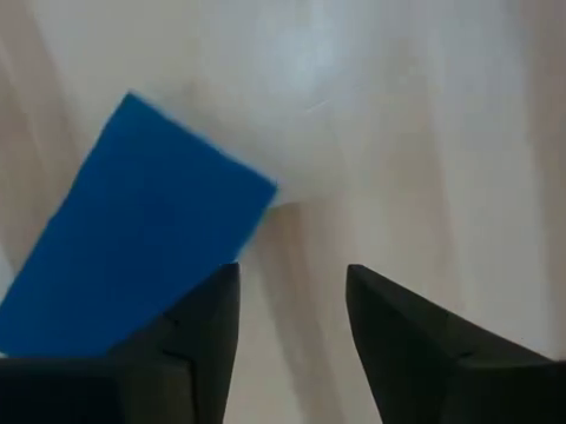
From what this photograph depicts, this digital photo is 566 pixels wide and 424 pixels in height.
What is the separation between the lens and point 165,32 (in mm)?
134

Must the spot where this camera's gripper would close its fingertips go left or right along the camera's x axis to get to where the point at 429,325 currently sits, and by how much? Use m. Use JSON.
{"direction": "right", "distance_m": 0.023}

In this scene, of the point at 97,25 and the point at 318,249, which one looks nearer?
the point at 97,25

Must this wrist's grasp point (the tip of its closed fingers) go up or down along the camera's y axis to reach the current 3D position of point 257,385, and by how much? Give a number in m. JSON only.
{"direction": "down", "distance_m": 0.058}

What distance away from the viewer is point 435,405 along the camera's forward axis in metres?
0.065

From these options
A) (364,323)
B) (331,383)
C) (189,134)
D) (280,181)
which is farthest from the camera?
(331,383)

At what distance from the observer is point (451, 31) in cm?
15.3

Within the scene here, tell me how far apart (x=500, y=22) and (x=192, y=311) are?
162mm

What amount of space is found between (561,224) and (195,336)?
182mm

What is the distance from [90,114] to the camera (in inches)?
5.29

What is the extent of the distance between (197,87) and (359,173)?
7.1 centimetres

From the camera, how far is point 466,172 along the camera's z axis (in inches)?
6.50

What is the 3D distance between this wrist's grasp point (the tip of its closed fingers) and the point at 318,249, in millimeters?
52

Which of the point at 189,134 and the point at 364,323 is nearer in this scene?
the point at 364,323

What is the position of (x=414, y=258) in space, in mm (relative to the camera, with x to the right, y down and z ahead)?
(56, 20, 169)

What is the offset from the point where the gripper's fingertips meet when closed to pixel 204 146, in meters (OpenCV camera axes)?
(-0.030, -0.041, 0.020)

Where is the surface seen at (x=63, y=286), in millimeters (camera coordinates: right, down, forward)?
(-77, 26, 129)

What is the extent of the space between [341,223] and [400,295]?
76 mm

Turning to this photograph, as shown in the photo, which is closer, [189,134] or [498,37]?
[189,134]

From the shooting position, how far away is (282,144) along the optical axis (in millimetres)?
149

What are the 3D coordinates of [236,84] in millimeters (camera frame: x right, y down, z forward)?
(-18, -48, 142)

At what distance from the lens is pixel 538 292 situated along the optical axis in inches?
7.26

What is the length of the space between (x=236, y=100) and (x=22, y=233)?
0.095 m

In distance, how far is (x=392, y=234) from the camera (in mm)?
165

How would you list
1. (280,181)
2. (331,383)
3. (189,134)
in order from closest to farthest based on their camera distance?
(189,134)
(280,181)
(331,383)

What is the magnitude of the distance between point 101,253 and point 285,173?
74mm

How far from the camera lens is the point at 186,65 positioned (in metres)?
0.137
